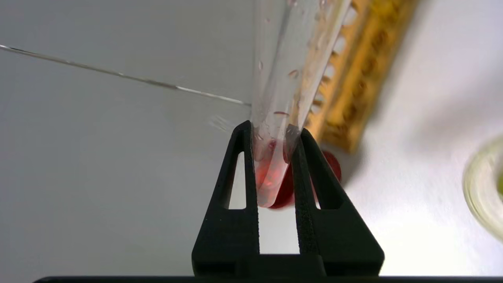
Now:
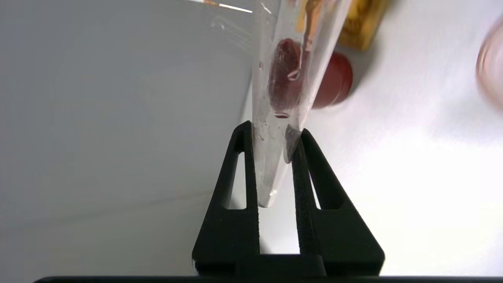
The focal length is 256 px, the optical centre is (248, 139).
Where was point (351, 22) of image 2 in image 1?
[339, 127]
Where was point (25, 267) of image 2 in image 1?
out of view
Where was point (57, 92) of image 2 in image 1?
[32, 175]
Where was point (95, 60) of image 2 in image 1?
[82, 143]
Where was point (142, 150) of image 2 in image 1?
[115, 236]
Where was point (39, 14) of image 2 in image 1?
[33, 99]
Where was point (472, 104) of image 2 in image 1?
[459, 216]
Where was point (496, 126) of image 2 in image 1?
[487, 241]
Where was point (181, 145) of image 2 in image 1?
[160, 229]
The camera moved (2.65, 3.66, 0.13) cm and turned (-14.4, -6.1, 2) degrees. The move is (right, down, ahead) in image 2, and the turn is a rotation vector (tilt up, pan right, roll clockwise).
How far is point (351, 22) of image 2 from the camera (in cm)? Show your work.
In image 1: (339, 127)
Lens distortion: small
Corrected for the turn = (339, 127) rotated by (14.4, 6.1, -2) degrees = (375, 54)
Parallax in y = 54 − 22 = 32 px
Pixels from centre = 54 − 139 = -85 px
Depth = (focal length × move down − pixels from centre × move ahead) ÷ parallax = (256 × 3.66 − (-85) × 0.13) ÷ 32 = (936.96 − (-11.05)) ÷ 32 = 948.01 ÷ 32 = 29.6 cm
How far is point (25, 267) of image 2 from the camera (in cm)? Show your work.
In image 1: out of view, so can't triangulate
Depth ≈ 46.2 cm
